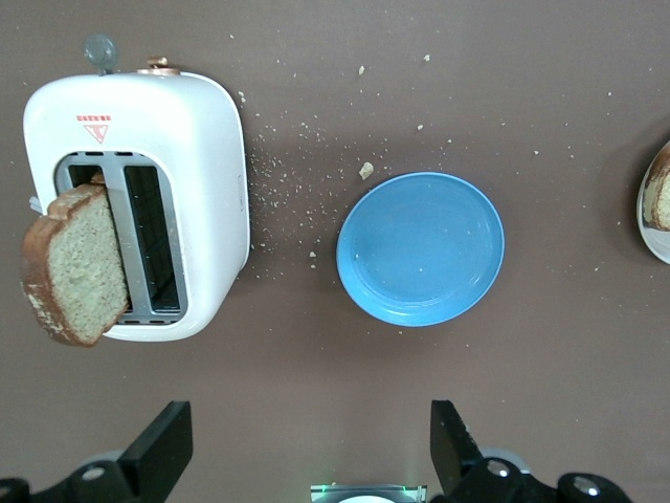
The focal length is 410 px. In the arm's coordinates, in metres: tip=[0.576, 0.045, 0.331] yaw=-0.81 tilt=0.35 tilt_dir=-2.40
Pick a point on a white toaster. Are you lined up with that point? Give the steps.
White toaster: at (159, 128)
Where the gripper would land: (330, 186)
Offset right in the image: about -0.117 m
Offset up in the image: about 0.088 m
Image right, in the arm's axes = (cos(yaw), sin(yaw)) = (cos(-0.81), sin(-0.81)) = (0.689, -0.724)
Image up, in the arm's axes = (-sin(yaw), cos(yaw)) = (0.724, 0.689)
Move = offset right * image right + offset up * image up = -0.117 * (0.689, -0.724) + 0.088 * (0.724, 0.689) = (-0.017, 0.145) m
Goal = tip + move = (0.576, 0.045) + (-0.017, 0.145) = (0.559, 0.190) m
Distance to move = sqrt((-0.017)^2 + 0.145^2) = 0.146 m
Lined up (within 0.02 m)? 0.146 >= 0.02, so no
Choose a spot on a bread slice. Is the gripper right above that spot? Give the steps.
Bread slice: at (75, 288)
Where the gripper would land: (330, 186)
Offset right in the image: about -0.174 m
Offset up in the image: about -0.012 m
Image right, in the arm's axes = (cos(yaw), sin(yaw)) = (cos(-0.81), sin(-0.81)) = (0.689, -0.724)
Image up, in the arm's axes = (-sin(yaw), cos(yaw)) = (0.724, 0.689)
Move = offset right * image right + offset up * image up = -0.174 * (0.689, -0.724) + (-0.012) * (0.724, 0.689) = (-0.129, 0.118) m
Goal = tip + move = (0.576, 0.045) + (-0.129, 0.118) = (0.447, 0.163) m
Distance to move = sqrt((-0.129)^2 + 0.118^2) = 0.175 m
Lined up (within 0.02 m)? 0.175 >= 0.02, so no
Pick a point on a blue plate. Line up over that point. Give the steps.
Blue plate: at (422, 241)
Where the gripper would land: (330, 186)
Offset right in the image: about 0.110 m
Offset up in the image: about -0.069 m
Image right, in the arm's axes = (cos(yaw), sin(yaw)) = (cos(-0.81), sin(-0.81)) = (0.689, -0.724)
Image up, in the arm's axes = (-sin(yaw), cos(yaw)) = (0.724, 0.689)
Move = offset right * image right + offset up * image up = 0.110 * (0.689, -0.724) + (-0.069) * (0.724, 0.689) = (0.026, -0.127) m
Goal = tip + move = (0.576, 0.045) + (0.026, -0.127) = (0.602, -0.082) m
Distance to move = sqrt(0.026^2 + (-0.127)^2) = 0.130 m
Lined up to begin with (within 0.02 m)? 0.130 >= 0.02, so no
